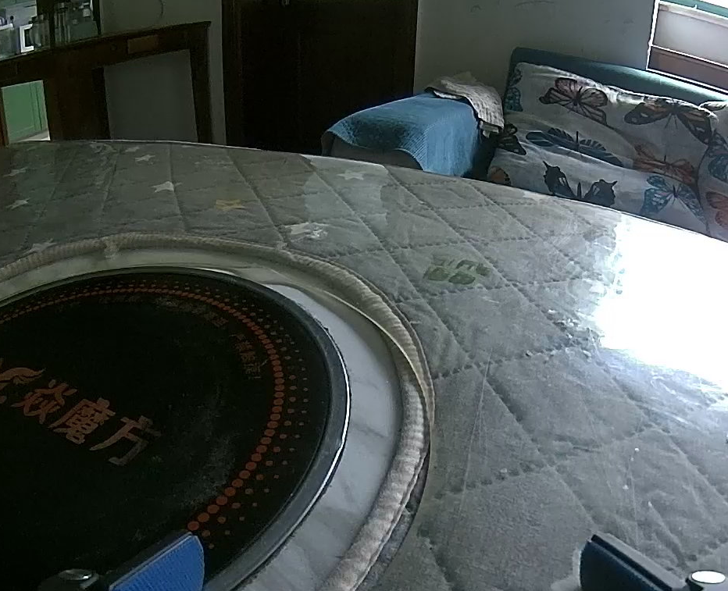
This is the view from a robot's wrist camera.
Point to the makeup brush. I can't see the makeup brush here.
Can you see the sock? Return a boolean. False
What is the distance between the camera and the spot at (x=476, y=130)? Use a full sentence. The spot at (x=476, y=130) is at a depth of 5.0 ft.
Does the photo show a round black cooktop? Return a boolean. True
